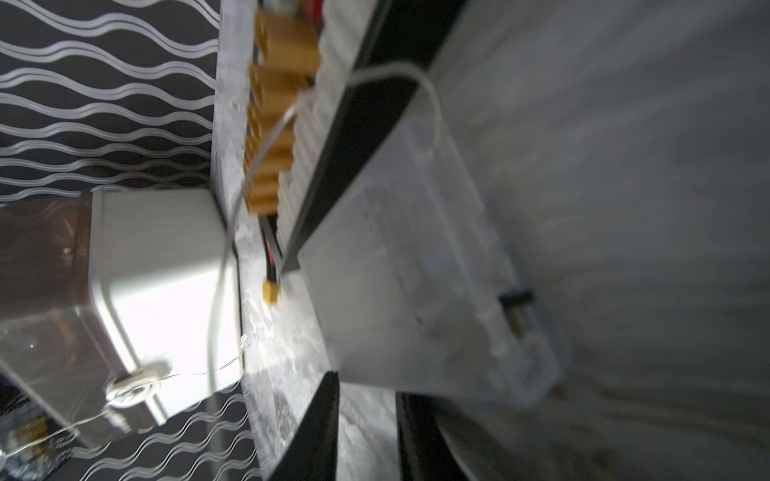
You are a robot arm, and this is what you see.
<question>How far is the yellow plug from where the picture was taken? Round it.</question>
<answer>0.20 metres</answer>
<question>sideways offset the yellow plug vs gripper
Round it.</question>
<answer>0.08 metres left</answer>
